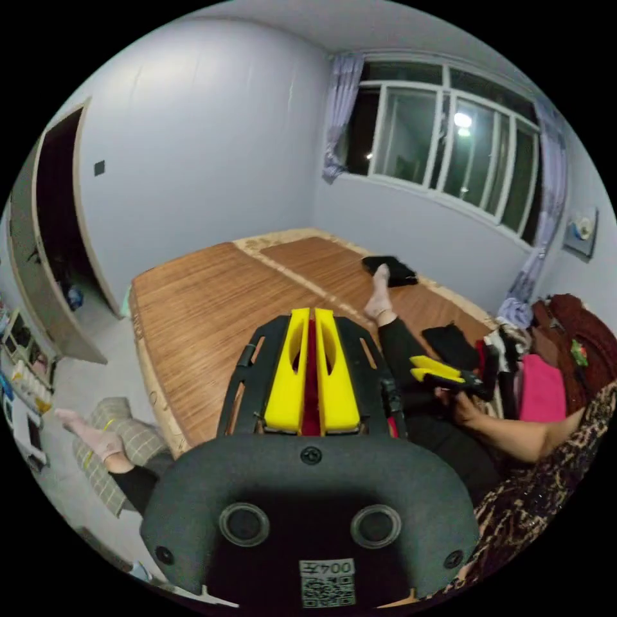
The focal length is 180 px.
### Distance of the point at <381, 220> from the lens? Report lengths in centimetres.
Depth: 204.5cm.

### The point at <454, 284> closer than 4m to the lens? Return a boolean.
True

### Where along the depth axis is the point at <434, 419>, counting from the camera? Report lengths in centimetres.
Maybe 38.1cm.

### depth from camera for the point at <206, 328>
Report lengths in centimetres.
Estimated at 67.1cm.

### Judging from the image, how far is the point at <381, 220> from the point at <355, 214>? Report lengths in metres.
About 0.394m.

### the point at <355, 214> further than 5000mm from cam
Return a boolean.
False

